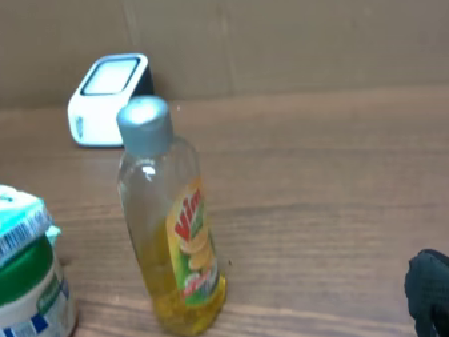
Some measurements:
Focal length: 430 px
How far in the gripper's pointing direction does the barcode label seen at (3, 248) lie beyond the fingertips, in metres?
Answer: ~0.132 metres
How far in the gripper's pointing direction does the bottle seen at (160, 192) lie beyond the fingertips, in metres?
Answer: ~0.138 metres
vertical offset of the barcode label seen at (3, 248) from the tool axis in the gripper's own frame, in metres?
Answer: down: 0.114 metres
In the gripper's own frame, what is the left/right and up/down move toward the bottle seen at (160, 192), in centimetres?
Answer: left: 2.5 centimetres; down: 7.6 centimetres
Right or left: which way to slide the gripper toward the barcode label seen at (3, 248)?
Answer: left
